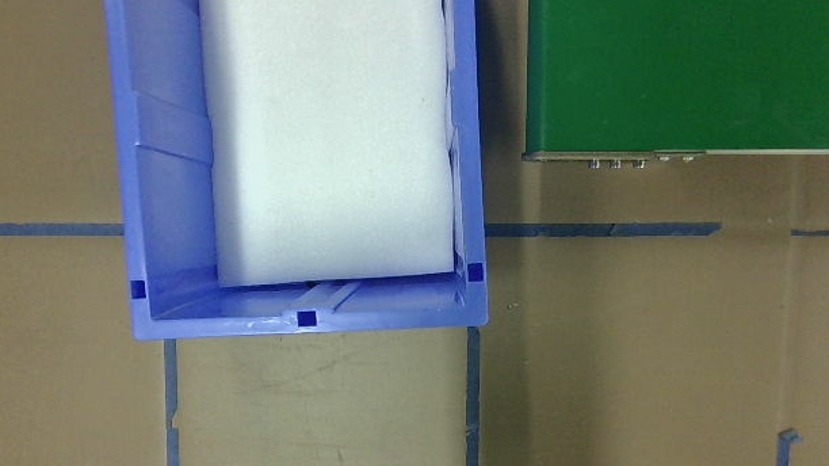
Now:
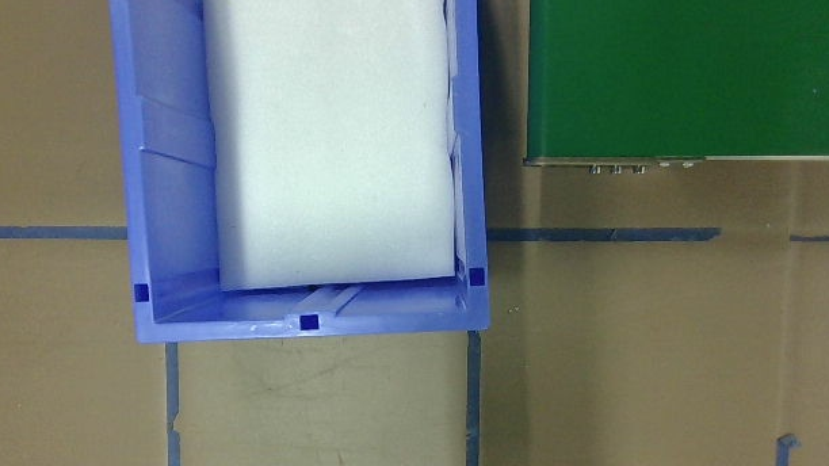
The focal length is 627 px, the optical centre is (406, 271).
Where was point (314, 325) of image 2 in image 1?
[312, 322]
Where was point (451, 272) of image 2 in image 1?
[450, 268]
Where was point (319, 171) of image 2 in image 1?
[316, 166]
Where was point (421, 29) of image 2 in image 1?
[420, 22]
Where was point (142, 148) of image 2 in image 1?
[138, 144]
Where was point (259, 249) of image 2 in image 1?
[257, 246]
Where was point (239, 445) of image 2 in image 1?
[238, 441]
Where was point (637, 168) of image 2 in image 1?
[636, 163]
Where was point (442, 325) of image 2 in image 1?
[441, 321]
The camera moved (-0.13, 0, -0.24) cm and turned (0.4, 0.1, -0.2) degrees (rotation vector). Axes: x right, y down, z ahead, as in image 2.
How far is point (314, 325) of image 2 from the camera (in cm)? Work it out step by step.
Same point in image 1: (312, 322)
Lens distortion: small
Corrected for the turn = (312, 322) rotated by (-0.4, -0.1, 0.2) degrees = (311, 326)
Disparity in x = 311 − 314 = -3 px, too small to triangulate
Estimated depth ≈ 35.1 cm
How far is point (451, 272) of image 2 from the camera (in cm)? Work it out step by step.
Same point in image 1: (450, 268)
Lens distortion: small
Corrected for the turn = (450, 268) rotated by (-0.4, -0.1, 0.2) degrees = (449, 273)
Disparity in x = 449 − 451 = -2 px, too small to triangulate
Estimated depth ≈ 45.4 cm
